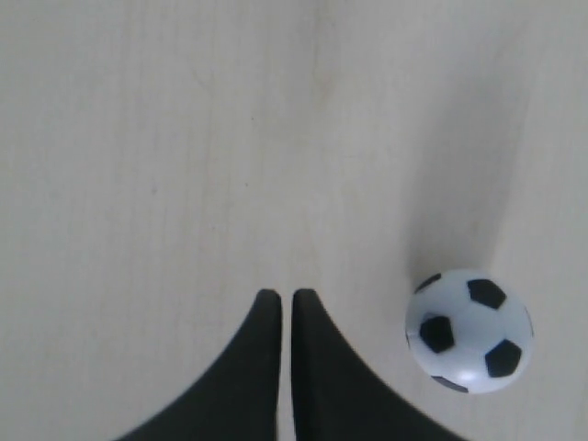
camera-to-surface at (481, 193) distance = 15.1 centimetres
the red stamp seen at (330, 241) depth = red stamp not visible
